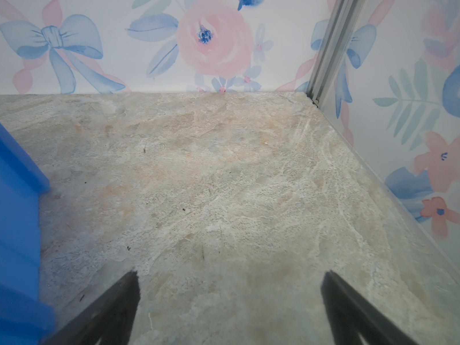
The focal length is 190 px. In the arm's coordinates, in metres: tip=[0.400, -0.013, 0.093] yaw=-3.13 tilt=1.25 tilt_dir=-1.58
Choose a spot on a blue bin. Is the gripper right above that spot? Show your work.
Blue bin: at (11, 318)
Where the gripper would land: (224, 318)
Error right in the image ≈ -0.121 m
Error up in the image ≈ -0.008 m
Image right, in the arm's axes = (cos(yaw), sin(yaw)) = (cos(-3.13), sin(-3.13)) = (-1.000, -0.012)
Image up, in the arm's axes = (-sin(yaw), cos(yaw)) = (0.012, -1.000)
Move = error right * image right + error up * image up = -0.121 * (-1.000, -0.012) + (-0.008) * (0.012, -1.000) = (0.121, 0.009) m
Target = tip + move = (0.400, -0.013) + (0.121, 0.009) = (0.521, -0.004) m
Length of the move = sqrt(0.121^2 + 0.009^2) = 0.121 m
Lined up (within 0.02 m)? 0.121 >= 0.02, so no
